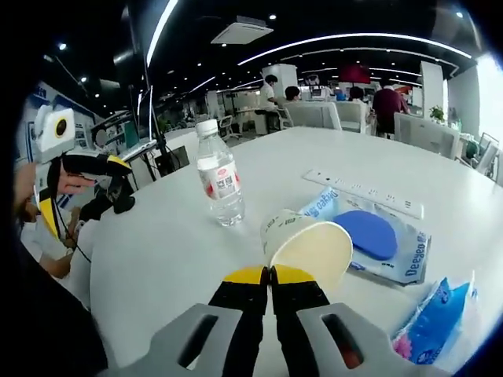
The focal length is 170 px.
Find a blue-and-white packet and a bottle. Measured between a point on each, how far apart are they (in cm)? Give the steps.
Blue-and-white packet: pixel (398, 272), depth ≈ 14.2 cm
Bottle: pixel (218, 176), depth ≈ 22.8 cm
Gap in the image plane ≈ 26.5 cm
Depth gap = 22.8 - 14.2 = 8.6 cm
Distance = sqrt(gap in the image plane^2 + depth gap^2) = sqrt(26.5^2 + 8.6^2) = 27.9 cm
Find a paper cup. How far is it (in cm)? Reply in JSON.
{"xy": [308, 243], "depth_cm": 11.6}
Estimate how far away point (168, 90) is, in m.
4.409
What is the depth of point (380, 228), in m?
0.205
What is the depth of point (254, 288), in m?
0.081
